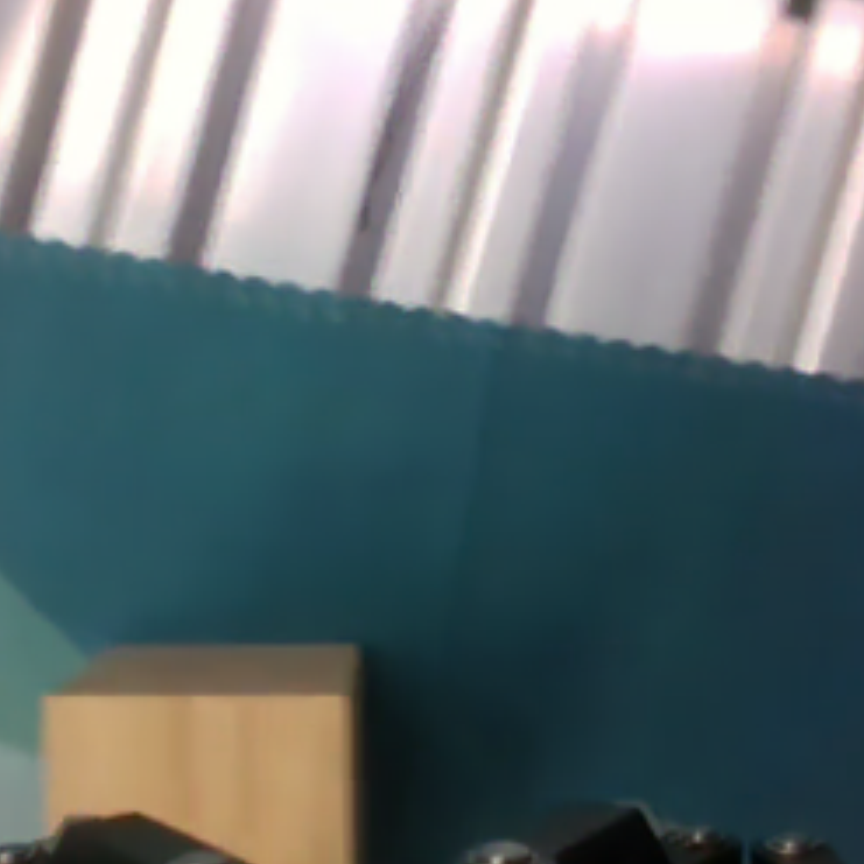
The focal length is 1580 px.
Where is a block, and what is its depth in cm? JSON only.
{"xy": [197, 732], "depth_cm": 29.9}
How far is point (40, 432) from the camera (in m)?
0.359
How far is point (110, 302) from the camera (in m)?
0.359
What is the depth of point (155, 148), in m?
0.361
